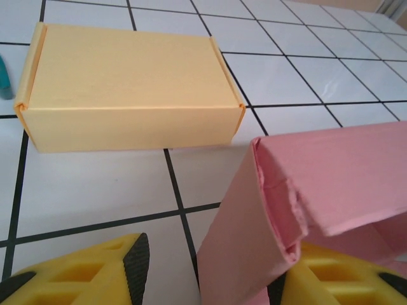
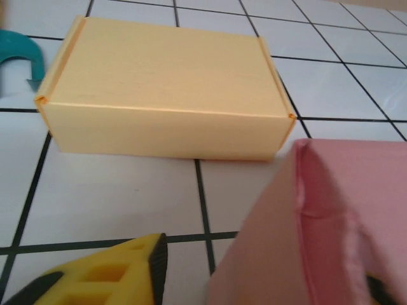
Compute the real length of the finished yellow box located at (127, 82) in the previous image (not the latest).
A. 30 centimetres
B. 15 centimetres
B
